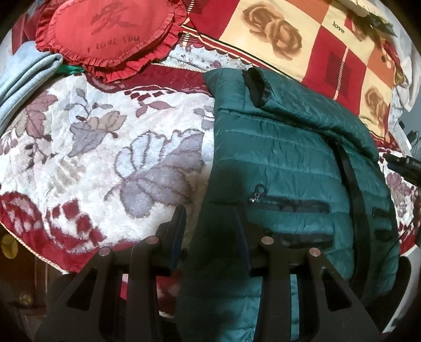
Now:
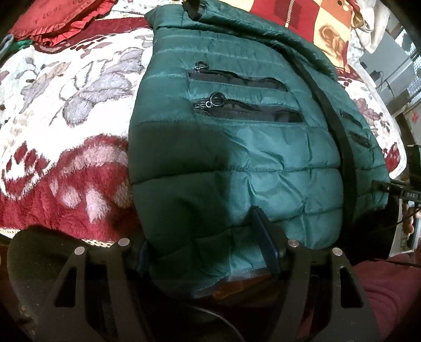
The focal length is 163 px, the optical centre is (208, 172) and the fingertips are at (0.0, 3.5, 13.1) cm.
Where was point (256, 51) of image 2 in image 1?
[311, 157]
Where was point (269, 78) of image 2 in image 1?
[316, 200]
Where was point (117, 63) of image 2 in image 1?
[177, 151]
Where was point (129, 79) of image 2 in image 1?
[190, 183]
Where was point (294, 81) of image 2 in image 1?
[338, 195]
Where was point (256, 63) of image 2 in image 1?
[308, 178]
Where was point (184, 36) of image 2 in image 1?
[246, 133]
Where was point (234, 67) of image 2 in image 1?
[288, 186]
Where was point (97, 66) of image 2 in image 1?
[155, 145]
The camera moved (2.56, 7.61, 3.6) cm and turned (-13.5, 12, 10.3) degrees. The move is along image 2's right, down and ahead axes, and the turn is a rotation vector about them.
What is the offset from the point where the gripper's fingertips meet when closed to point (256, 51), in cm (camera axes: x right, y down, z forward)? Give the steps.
Same point in image 1: (311, 157)
Lens distortion: too large to triangulate
Depth ≈ 17.4 cm
Right of the camera ≈ 6.7 cm
Down from the camera ≈ -17.1 cm
Offset = (right, down, depth) − fingertips = (6.7, -17.1, 17.4) − (0.0, 3.5, 13.1) = (6.7, -20.6, 4.3) cm
If I closed now, would that point be between the fingertips? no
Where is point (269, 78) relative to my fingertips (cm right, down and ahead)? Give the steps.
Same point in image 1: (316, 200)
Lens distortion: too large to triangulate
Depth ≈ 15.2 cm
Right of the camera ≈ 6.9 cm
Down from the camera ≈ -10.7 cm
Offset = (right, down, depth) − fingertips = (6.9, -10.7, 15.2) − (0.0, 3.5, 13.1) = (6.9, -14.2, 2.1) cm
If I closed now, would that point be between the fingertips? no
